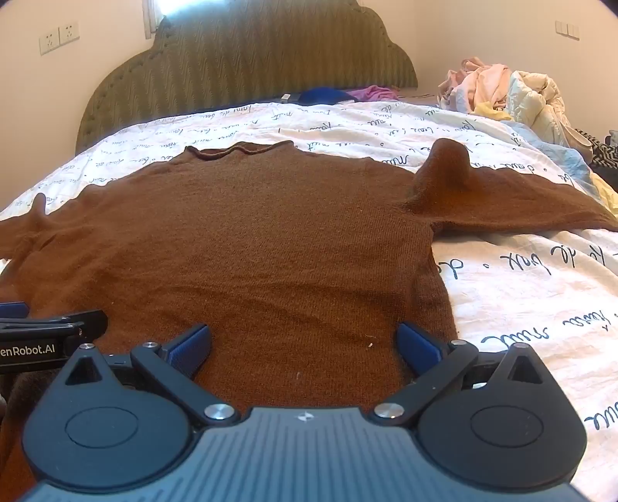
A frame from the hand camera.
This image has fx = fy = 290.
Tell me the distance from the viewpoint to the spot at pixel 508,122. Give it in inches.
18.1 inches
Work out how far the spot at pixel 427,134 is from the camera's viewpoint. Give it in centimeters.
40.4 centimeters
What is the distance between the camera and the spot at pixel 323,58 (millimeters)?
1225 millimeters
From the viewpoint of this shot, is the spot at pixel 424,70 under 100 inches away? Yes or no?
yes
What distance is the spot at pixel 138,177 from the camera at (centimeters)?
34.1 centimeters
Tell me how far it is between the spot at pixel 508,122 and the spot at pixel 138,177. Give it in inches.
27.8 inches
